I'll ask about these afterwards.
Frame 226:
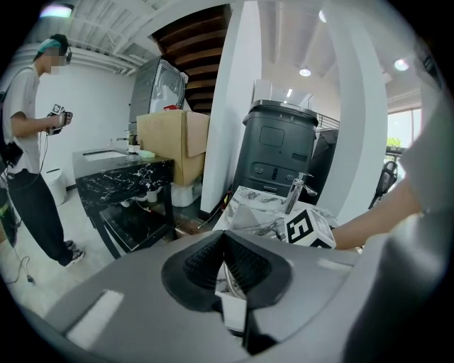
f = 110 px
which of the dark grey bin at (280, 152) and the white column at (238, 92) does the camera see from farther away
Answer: white column
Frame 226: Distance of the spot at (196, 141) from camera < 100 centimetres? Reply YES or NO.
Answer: YES
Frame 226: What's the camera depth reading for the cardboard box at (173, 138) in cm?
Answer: 56.6
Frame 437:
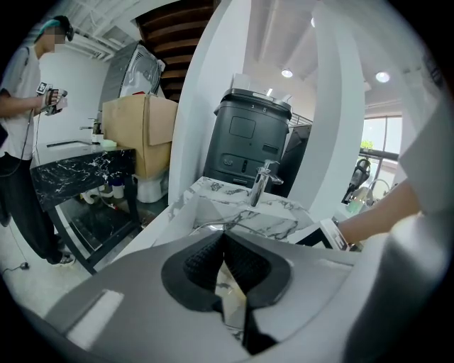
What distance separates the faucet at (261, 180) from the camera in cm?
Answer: 35.7
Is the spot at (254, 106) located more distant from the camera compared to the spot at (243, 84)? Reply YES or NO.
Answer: NO
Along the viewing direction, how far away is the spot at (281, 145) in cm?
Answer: 70.1
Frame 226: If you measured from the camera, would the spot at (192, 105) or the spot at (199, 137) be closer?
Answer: spot at (199, 137)
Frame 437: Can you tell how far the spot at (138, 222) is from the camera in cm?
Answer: 62.6
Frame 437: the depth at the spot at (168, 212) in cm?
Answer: 19.7
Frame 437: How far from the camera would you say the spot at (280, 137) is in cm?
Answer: 67.6
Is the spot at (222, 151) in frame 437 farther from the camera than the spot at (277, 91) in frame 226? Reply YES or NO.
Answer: NO
